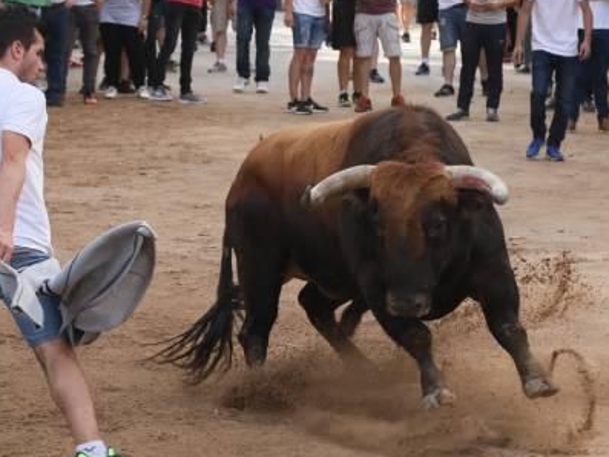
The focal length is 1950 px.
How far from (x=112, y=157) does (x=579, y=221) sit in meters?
4.84

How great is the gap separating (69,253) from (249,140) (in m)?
5.65

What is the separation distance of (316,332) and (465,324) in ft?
2.49

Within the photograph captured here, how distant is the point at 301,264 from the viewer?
28.9 ft

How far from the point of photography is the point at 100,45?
2246 cm

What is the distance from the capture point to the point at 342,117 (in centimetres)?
1868

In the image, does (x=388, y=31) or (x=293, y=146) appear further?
(x=388, y=31)

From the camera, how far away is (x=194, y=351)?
8969mm

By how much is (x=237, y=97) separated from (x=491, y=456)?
45.7ft

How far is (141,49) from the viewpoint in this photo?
21.0 metres

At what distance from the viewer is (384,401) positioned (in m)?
8.38

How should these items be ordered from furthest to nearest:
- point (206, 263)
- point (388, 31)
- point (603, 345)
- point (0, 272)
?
point (388, 31) → point (206, 263) → point (603, 345) → point (0, 272)

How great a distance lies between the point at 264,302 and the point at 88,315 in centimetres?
229

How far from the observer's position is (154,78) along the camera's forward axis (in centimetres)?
2097

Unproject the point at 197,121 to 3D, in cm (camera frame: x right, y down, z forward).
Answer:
(-103, -102, 1870)

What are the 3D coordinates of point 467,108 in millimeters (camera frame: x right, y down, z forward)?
(1538, -1139, 18405)

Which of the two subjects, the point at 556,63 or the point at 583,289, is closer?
the point at 583,289

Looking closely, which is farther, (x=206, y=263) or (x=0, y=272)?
(x=206, y=263)

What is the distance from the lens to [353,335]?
940 cm

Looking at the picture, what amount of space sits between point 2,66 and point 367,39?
1245 centimetres

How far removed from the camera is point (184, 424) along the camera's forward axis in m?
8.03

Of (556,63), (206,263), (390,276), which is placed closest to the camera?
(390,276)

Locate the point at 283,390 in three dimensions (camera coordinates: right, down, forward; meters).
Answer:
(-0.09, 0.71, 8.56)
